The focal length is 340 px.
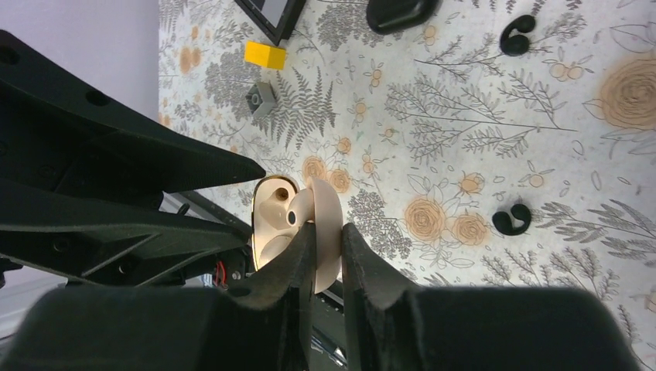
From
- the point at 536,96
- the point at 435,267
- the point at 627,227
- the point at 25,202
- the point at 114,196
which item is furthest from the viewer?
the point at 435,267

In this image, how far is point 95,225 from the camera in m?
0.13

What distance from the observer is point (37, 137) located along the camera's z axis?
0.482 feet

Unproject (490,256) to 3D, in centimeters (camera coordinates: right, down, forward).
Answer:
(13.0, 5.5, 27.2)

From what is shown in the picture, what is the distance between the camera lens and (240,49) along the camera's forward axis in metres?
0.47

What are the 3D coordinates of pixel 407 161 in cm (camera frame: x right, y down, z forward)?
(7.1, -2.6, 31.3)

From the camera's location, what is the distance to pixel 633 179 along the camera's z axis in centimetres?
20.7

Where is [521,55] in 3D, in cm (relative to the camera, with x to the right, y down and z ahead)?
(13.6, -9.6, 23.8)

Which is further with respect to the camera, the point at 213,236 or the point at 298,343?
the point at 213,236

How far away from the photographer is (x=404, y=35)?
300 millimetres

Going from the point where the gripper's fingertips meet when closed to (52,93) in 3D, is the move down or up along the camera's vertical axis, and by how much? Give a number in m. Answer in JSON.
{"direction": "up", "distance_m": 0.059}

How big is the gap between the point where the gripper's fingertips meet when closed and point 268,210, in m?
0.03

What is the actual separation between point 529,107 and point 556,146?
0.110ft

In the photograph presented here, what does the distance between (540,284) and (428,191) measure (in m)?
0.11

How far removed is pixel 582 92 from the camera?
219 millimetres

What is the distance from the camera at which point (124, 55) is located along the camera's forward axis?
2.138 ft

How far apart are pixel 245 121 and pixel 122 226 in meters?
0.37

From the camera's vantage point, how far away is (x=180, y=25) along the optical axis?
58.3cm

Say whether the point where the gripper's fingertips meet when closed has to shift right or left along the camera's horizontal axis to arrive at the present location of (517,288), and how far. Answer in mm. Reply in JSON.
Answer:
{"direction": "right", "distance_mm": 20}

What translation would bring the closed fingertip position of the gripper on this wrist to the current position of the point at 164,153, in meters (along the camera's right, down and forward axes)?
(-0.078, -0.035, 0.008)

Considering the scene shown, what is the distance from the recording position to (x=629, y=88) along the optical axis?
0.669ft

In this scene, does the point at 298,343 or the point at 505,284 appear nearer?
the point at 298,343

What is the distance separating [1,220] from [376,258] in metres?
0.13

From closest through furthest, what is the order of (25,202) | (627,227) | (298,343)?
1. (298,343)
2. (25,202)
3. (627,227)

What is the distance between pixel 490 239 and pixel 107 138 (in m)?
0.27

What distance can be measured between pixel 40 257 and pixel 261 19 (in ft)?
1.15

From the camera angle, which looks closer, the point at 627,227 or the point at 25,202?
the point at 25,202
